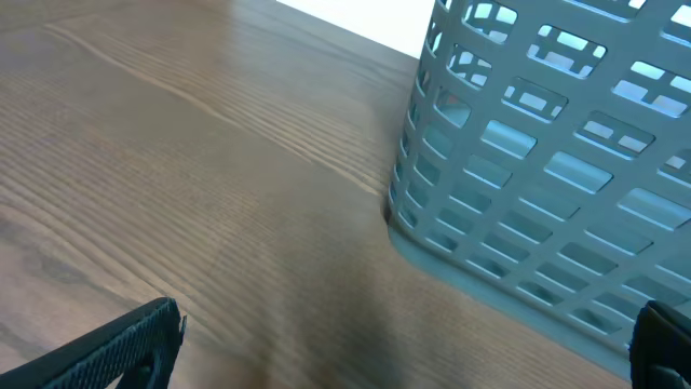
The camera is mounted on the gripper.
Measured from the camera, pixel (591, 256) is 21.4cm away.
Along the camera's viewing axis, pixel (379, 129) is 41.2cm out.
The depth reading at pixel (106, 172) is 28.2cm.
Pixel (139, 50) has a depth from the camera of 41.8cm.
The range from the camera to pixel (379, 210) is 32.1cm.
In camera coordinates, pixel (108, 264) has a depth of 23.1cm.
